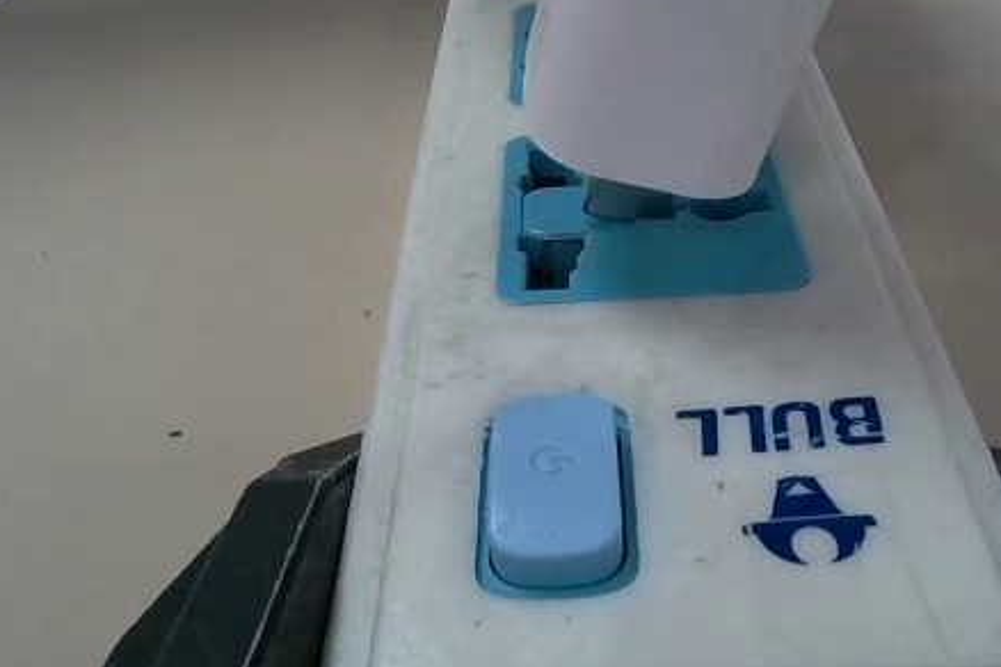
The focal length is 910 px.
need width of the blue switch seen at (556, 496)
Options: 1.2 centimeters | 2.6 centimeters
1.2 centimeters
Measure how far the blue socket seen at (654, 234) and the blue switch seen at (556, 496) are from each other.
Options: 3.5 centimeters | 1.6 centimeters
3.5 centimeters
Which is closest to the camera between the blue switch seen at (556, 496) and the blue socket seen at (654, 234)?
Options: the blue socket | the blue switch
the blue switch
